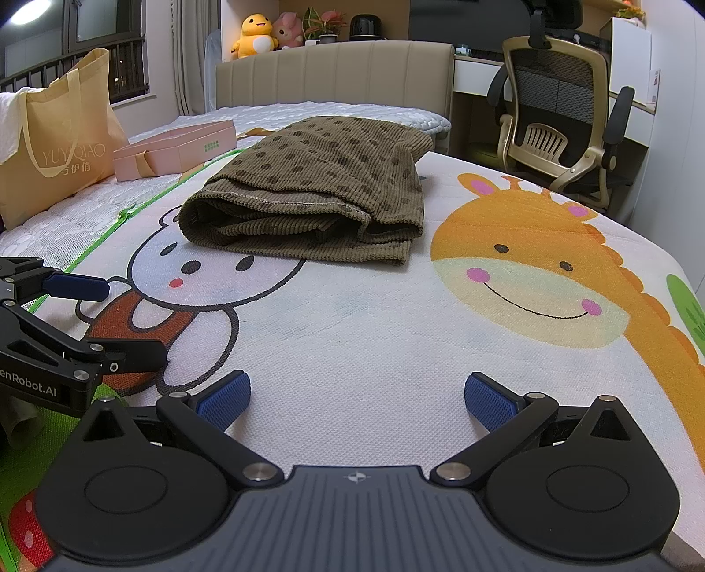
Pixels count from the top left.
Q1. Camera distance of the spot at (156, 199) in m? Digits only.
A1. 0.373

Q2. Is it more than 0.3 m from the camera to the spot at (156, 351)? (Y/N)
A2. N.

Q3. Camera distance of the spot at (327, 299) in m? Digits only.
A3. 0.209

